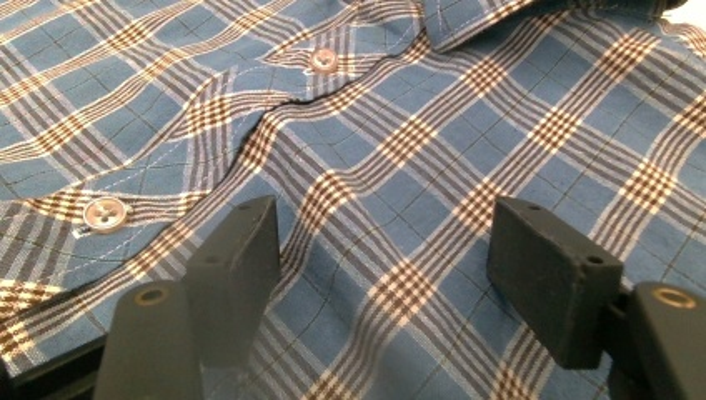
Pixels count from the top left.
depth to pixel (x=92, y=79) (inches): 6.1
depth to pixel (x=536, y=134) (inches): 5.4
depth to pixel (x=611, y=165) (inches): 5.0
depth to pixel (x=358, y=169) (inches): 5.1
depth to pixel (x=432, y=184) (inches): 5.0
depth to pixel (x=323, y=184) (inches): 4.7
